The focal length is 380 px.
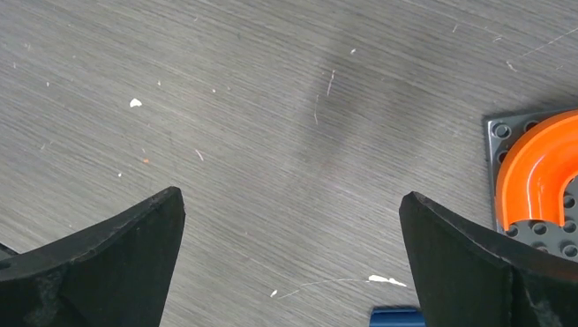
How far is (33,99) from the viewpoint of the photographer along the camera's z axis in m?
0.322

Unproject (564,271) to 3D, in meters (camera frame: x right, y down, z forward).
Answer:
(0.051, 0.020, 0.069)

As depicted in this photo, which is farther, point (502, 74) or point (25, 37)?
point (25, 37)

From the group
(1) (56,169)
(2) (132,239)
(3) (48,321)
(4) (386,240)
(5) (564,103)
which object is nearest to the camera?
(3) (48,321)

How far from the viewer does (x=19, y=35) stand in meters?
0.309

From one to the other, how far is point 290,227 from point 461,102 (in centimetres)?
14.7

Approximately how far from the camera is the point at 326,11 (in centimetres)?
24.3

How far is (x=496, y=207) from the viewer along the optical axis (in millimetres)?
232

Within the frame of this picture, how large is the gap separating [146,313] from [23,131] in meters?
0.295

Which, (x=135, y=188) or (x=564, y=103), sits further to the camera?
(x=135, y=188)

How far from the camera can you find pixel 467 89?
9.17 inches

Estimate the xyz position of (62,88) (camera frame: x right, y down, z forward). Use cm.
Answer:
(-18.4, -6.1, 31.1)

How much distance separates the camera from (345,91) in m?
0.253

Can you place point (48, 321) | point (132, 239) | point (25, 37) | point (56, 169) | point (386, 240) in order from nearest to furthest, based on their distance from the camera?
point (48, 321), point (132, 239), point (386, 240), point (25, 37), point (56, 169)

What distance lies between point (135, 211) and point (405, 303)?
0.225 metres

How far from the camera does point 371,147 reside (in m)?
0.258

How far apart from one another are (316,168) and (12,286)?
0.719 feet

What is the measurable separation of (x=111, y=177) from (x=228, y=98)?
12.7 centimetres

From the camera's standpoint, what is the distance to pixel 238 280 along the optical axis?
31.3cm

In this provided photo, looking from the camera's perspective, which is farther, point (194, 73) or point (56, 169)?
point (56, 169)

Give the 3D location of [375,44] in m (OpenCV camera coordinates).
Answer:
(0.056, -0.076, 0.240)

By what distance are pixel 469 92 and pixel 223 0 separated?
0.173 metres

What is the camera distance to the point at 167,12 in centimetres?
27.2
